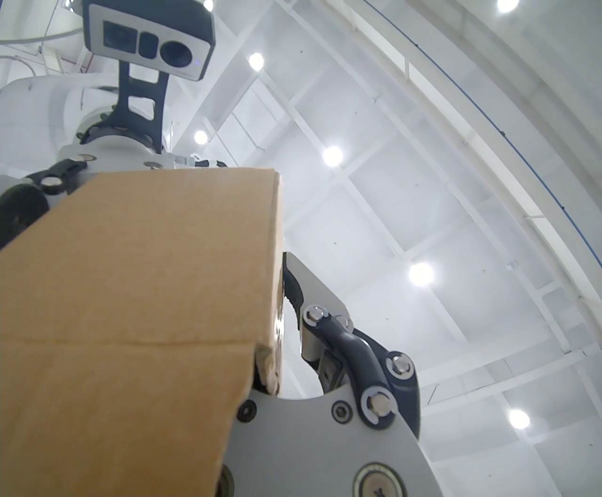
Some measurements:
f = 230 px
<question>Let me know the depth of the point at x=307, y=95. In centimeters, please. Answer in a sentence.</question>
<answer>The distance from the camera to the point at x=307, y=95 is 526.9 centimeters.</answer>
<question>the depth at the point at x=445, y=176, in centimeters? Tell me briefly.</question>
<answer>The point at x=445, y=176 sits 442.7 centimeters from the camera.</answer>
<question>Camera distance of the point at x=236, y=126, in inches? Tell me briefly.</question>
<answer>The point at x=236, y=126 sits 238.9 inches from the camera.</answer>
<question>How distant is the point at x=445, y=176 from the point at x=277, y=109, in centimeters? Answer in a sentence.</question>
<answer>The vector from the point at x=277, y=109 to the point at x=445, y=176 has a length of 415.1 centimeters.</answer>
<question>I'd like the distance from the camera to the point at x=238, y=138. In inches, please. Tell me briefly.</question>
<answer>The point at x=238, y=138 is at a depth of 240.4 inches.</answer>
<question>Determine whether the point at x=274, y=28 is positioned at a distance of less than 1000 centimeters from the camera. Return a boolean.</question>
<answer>true</answer>
